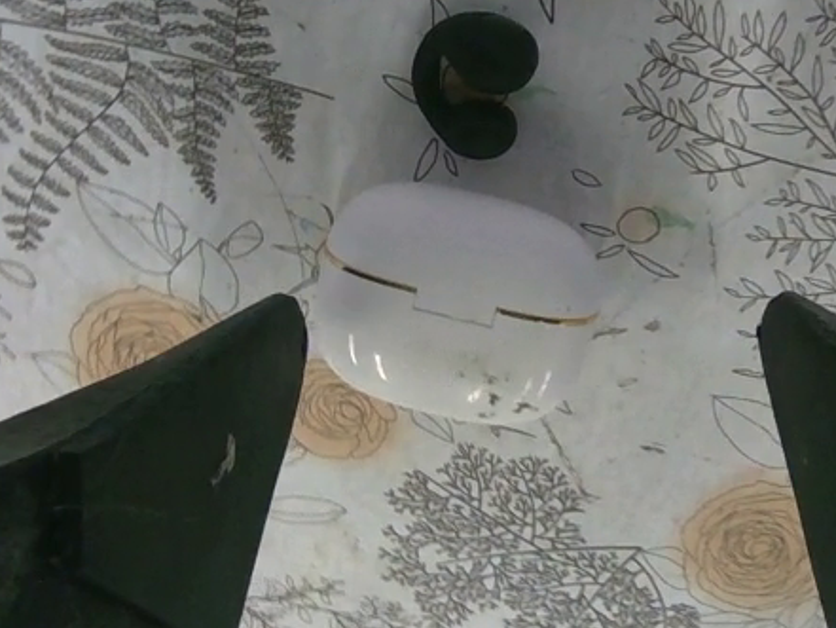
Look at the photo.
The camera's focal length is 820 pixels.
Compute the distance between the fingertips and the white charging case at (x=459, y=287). ~14 mm
